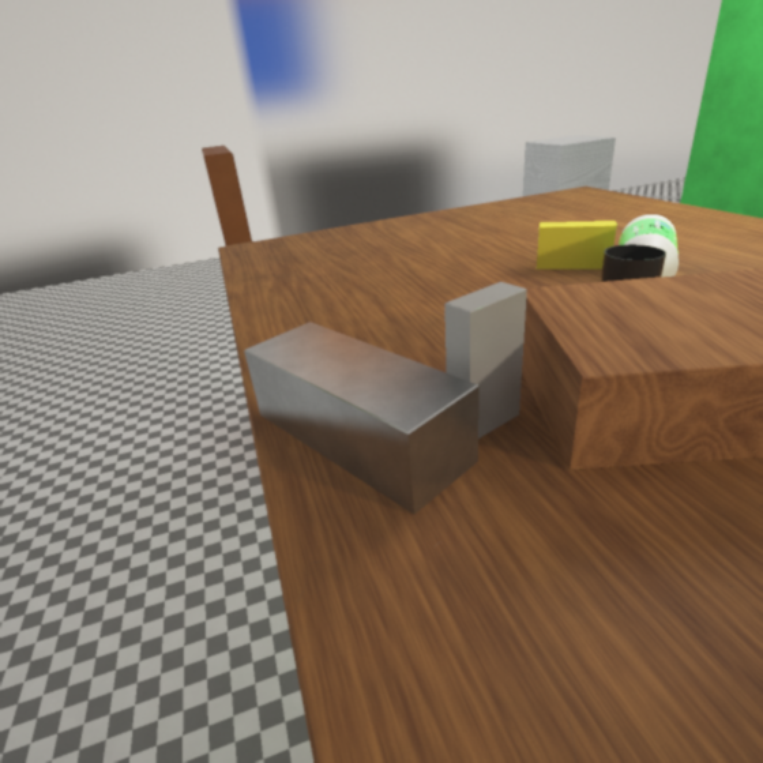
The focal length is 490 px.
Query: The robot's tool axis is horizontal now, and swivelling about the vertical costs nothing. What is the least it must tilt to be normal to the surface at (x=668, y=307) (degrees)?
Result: ~90°.
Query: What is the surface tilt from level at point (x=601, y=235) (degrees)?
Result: ~90°.
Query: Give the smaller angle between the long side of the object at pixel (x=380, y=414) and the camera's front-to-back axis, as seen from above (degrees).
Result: ~42°.
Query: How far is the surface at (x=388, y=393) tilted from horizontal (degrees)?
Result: ~0°.
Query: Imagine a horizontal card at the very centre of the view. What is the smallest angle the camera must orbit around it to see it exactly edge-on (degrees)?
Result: ~30°.
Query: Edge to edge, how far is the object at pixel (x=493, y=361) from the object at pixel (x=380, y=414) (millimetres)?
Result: ~12 mm.
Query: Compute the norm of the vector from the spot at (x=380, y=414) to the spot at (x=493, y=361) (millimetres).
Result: ~92 mm.
